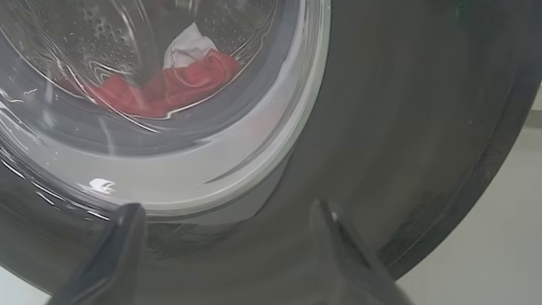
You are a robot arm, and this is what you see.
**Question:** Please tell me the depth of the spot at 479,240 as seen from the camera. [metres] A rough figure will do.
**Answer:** 0.93 metres

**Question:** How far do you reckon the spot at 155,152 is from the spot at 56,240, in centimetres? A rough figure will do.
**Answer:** 13 centimetres

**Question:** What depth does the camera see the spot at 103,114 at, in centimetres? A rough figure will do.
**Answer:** 44 centimetres

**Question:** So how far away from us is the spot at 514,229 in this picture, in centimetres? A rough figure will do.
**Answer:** 99 centimetres

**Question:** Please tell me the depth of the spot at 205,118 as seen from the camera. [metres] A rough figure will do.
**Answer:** 0.44 metres

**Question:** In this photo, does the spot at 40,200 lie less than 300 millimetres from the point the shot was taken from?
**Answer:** no

